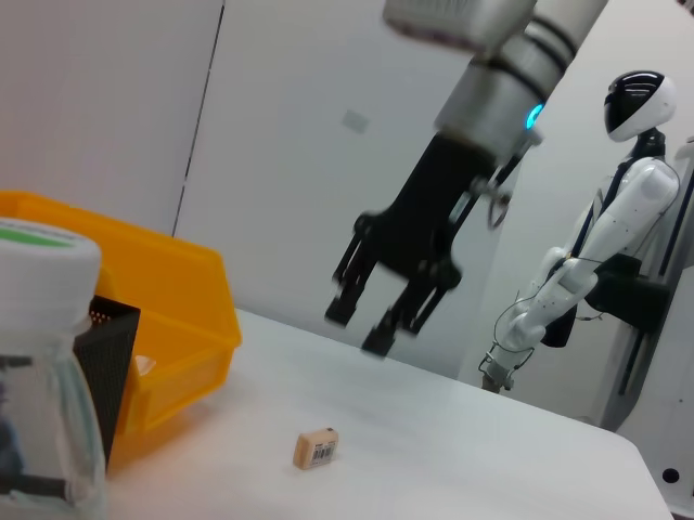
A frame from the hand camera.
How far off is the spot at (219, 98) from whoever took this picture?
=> The distance from the camera to the spot at (219, 98) is 0.82 metres.
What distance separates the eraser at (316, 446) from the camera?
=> From the lens, the eraser at (316, 446) is about 0.46 metres away.
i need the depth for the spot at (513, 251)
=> Seen from the camera, the spot at (513, 251) lies at a depth of 2.46 metres.
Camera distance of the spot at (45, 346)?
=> In camera coordinates, the spot at (45, 346) has a depth of 0.14 metres.
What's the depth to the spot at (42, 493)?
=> By my estimate, the spot at (42, 493) is 0.15 metres from the camera.
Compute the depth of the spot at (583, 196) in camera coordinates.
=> The camera sees the spot at (583, 196) at a depth of 2.37 metres.
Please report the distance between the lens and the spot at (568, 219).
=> In this image, the depth of the spot at (568, 219) is roughly 2.40 metres.
